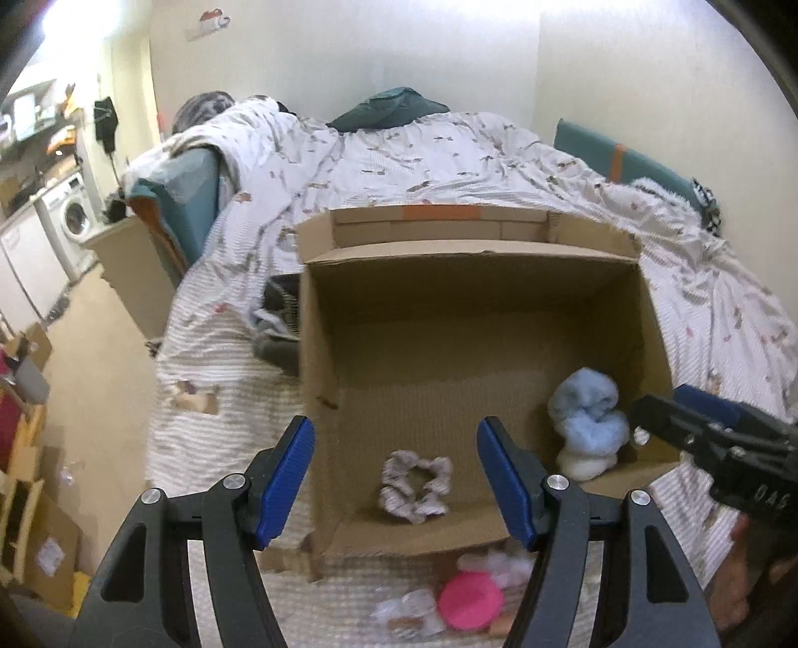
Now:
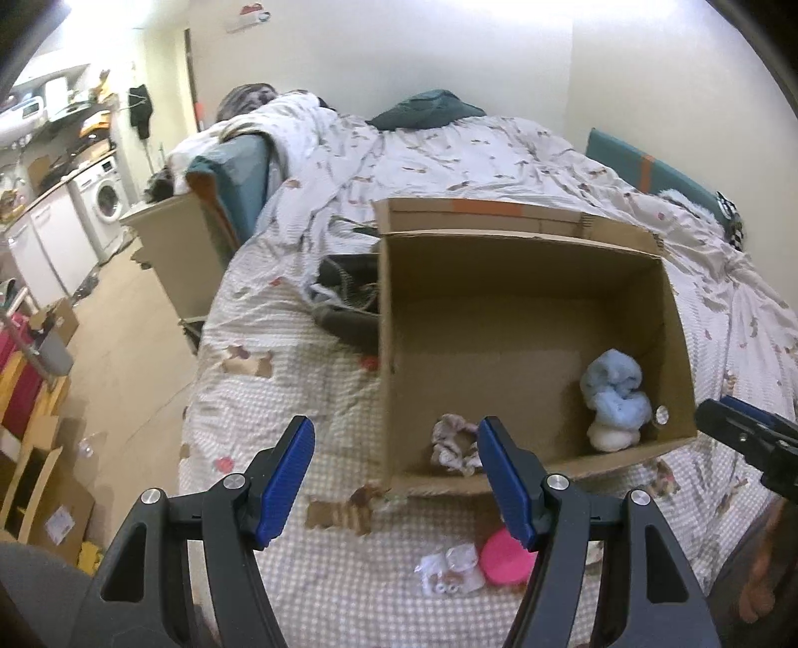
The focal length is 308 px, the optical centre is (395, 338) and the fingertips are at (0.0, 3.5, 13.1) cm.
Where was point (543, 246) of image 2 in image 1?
[496, 261]
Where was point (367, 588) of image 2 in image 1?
[324, 634]
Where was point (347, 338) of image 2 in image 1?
[290, 369]
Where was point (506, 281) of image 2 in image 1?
[457, 300]
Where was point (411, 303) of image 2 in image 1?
[355, 326]
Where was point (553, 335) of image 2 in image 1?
[516, 354]
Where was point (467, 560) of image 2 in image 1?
[425, 605]
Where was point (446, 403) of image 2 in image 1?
[395, 439]
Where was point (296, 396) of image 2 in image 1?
[242, 434]
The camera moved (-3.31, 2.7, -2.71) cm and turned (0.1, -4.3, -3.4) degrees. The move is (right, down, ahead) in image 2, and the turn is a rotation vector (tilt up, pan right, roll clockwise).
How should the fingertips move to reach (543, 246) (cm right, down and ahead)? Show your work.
Same point in image 1: (496, 261)
Lens distortion: too large to triangulate
Depth by eye ≈ 22.5 cm
Right of the camera ≈ 12.3 cm
Down from the camera ≈ -7.6 cm
From the fingertips = (right, down, depth) - fingertips = (12.3, -7.6, 22.5) - (0.0, 3.5, 13.1) = (12.3, -11.1, 9.4) cm
Between the fingers? no
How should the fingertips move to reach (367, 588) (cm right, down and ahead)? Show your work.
Same point in image 1: (324, 634)
Lens distortion: too large to triangulate
Depth by eye ≈ 17.2 cm
Right of the camera ≈ -2.1 cm
Down from the camera ≈ 18.6 cm
From the fingertips = (right, down, depth) - fingertips = (-2.1, 18.6, 17.2) - (0.0, 3.5, 13.1) = (-2.1, 15.1, 4.1) cm
Between the fingers? no
